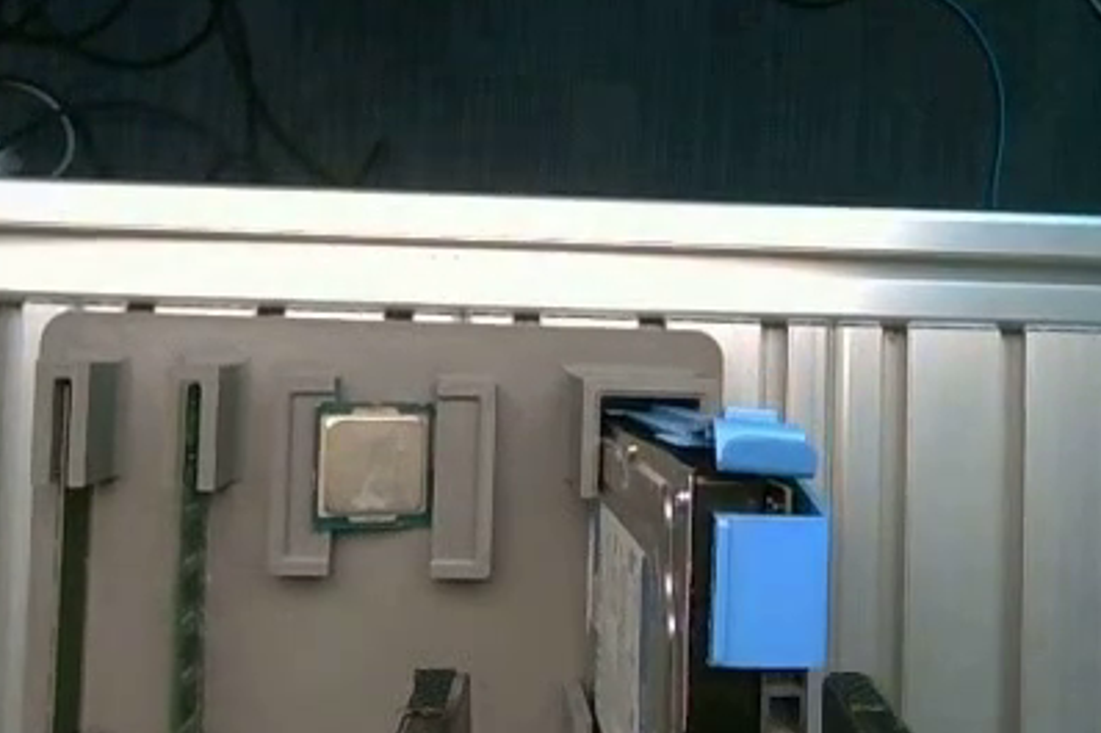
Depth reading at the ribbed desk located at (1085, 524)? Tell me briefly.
The camera is separated from the ribbed desk located at (1085, 524) by 35.5 cm.
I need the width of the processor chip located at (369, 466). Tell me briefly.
The processor chip located at (369, 466) is approximately 3.2 cm in width.
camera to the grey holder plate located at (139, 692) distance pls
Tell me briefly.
The grey holder plate located at (139, 692) sits 32.2 cm from the camera.
